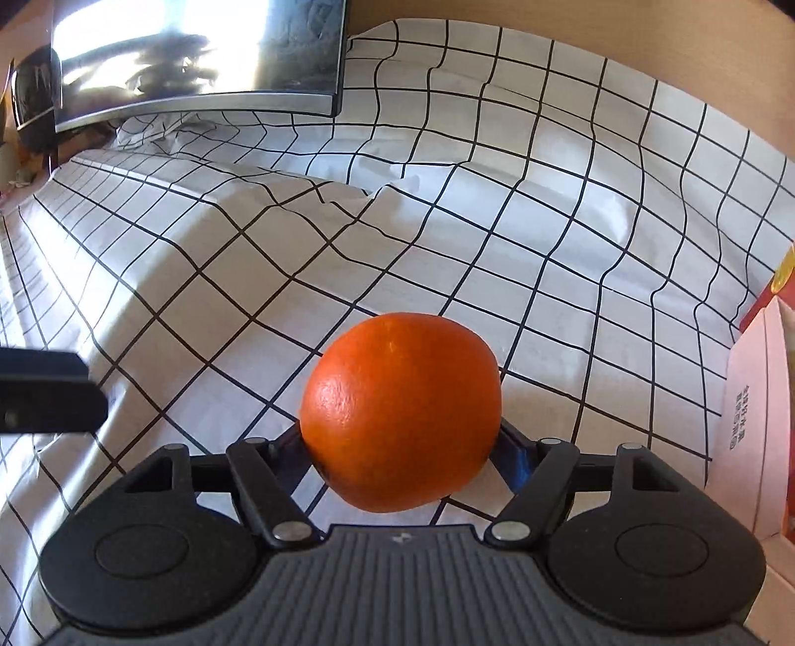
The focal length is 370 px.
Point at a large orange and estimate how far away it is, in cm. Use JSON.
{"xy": [401, 404], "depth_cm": 9.5}
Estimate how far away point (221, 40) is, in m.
0.216
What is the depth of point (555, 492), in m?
0.067
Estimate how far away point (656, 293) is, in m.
0.246
